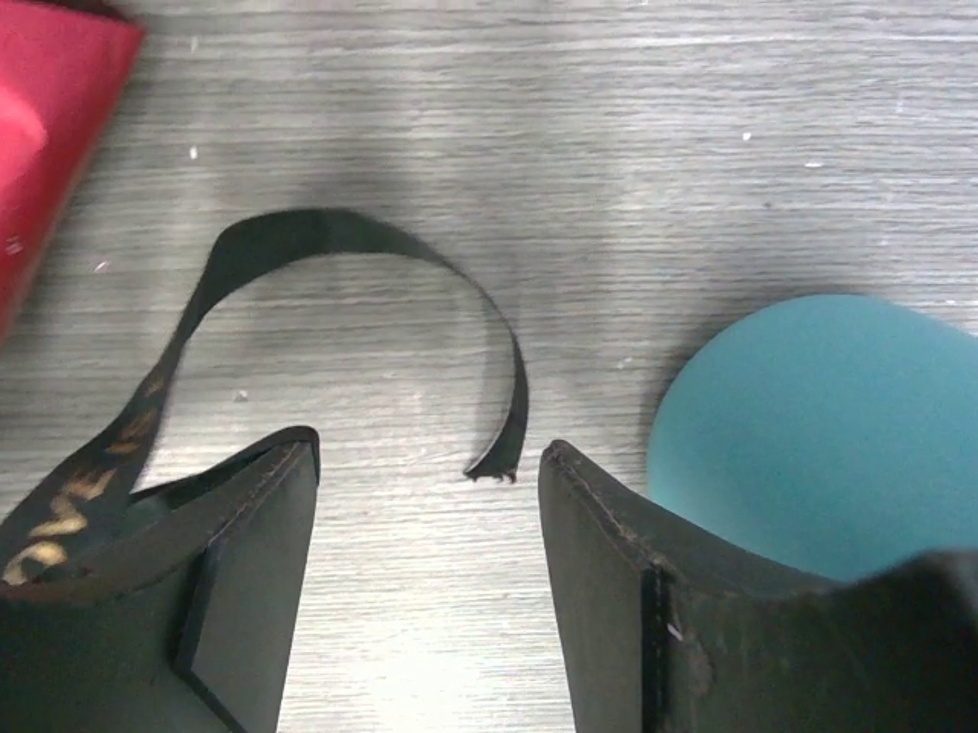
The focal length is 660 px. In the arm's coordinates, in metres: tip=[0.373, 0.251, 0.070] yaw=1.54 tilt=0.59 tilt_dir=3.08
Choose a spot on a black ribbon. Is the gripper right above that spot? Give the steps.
Black ribbon: pixel (281, 235)
Going straight down, the gripper lands at: (424, 381)
Error right in the image ≈ -0.040 m
Error up in the image ≈ 0.045 m
Image right, in the arm's axes = (cos(yaw), sin(yaw)) = (cos(1.54), sin(1.54)) = (0.031, 1.000)
Image up, in the arm's axes = (-sin(yaw), cos(yaw)) = (-1.000, 0.031)
Move = error right × image right + error up × image up = -0.040 × (0.031, 1.000) + 0.045 × (-1.000, 0.031) = (-0.046, -0.039) m
Target = tip + move = (0.373, 0.251) + (-0.046, -0.039) = (0.327, 0.212) m
Length of the move = √((-0.046)² + (-0.039)²) = 0.060 m
Lined up (within 0.02 m)? 0.060 ≥ 0.02, so no
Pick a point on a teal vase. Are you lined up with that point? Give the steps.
Teal vase: pixel (867, 442)
Going straight down, the gripper lands at: (424, 381)
Error right in the image ≈ 0.090 m
Error up in the image ≈ 0.009 m, ignoring height (the point only appears below the landing spot because of the viewpoint)
Image right, in the arm's axes = (cos(yaw), sin(yaw)) = (cos(1.54), sin(1.54)) = (0.031, 1.000)
Image up, in the arm's axes = (-sin(yaw), cos(yaw)) = (-1.000, 0.031)
Move = error right × image right + error up × image up = 0.090 × (0.031, 1.000) + 0.009 × (-1.000, 0.031) = (-0.006, 0.090) m
Target = tip + move = (0.373, 0.251) + (-0.006, 0.090) = (0.367, 0.341) m
Length of the move = √((-0.006)² + 0.090²) = 0.090 m
Lined up (within 0.02 m)? 0.090 ≥ 0.02, so no
